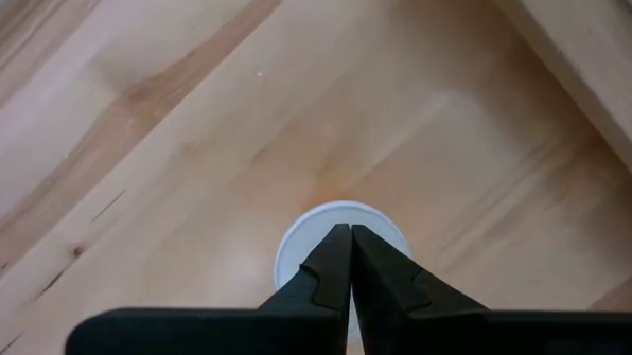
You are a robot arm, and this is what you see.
Input: The surface at 399,41 to the cap @ 300,237, how far? A rough figure will do. Reply in plain English.
Output: The vector from the surface at 399,41 to the cap @ 300,237 has a length of 4 in.
Input: What is the distance between the camera and the cap @ 300,237? A rough figure will do. Reply in plain English.
Output: The cap @ 300,237 appears at a camera distance of 7 in.
Input: Give me the depth of the surface at 159,134. A rough figure will do. Reply in plain English.
Output: The depth of the surface at 159,134 is 7 in.
